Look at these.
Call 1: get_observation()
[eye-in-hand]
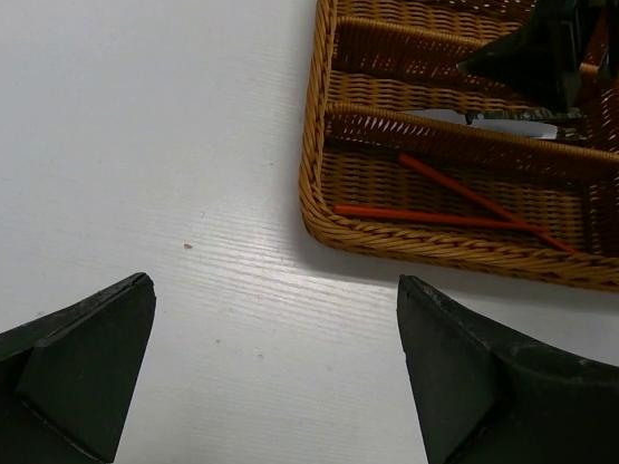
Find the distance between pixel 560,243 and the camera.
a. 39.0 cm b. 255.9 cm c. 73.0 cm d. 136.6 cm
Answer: a
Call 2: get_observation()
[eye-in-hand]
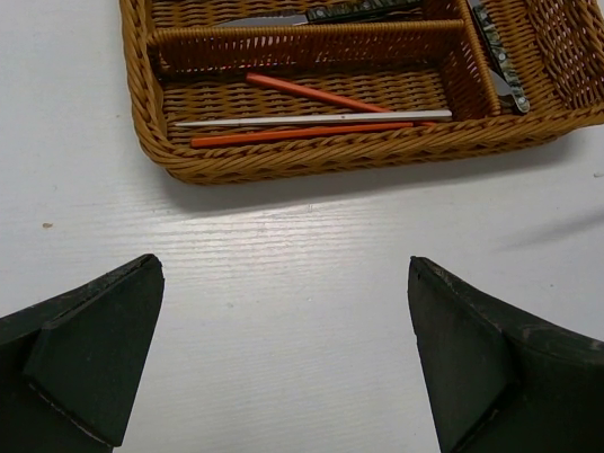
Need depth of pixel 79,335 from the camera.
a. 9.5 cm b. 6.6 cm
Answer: a
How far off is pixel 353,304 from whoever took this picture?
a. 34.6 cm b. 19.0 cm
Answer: a
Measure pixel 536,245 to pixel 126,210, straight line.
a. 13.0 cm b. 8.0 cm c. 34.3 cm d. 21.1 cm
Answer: c
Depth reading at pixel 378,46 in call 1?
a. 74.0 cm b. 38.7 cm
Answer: b
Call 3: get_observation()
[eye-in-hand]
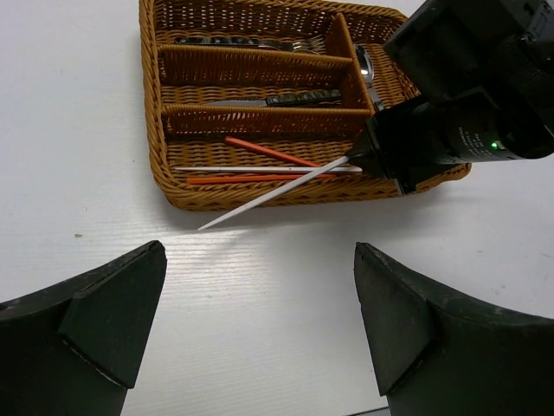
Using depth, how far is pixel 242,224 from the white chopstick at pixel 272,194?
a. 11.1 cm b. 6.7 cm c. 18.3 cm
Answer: b
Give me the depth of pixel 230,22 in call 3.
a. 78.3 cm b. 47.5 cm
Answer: b
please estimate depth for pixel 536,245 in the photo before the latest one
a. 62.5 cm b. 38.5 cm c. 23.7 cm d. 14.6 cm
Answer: b
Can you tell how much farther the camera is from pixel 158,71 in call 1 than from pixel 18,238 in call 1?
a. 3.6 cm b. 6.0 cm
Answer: b
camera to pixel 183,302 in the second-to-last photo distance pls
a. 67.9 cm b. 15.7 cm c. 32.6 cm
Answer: c
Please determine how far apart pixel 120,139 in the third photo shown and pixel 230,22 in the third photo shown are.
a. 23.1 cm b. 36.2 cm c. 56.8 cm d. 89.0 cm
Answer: a
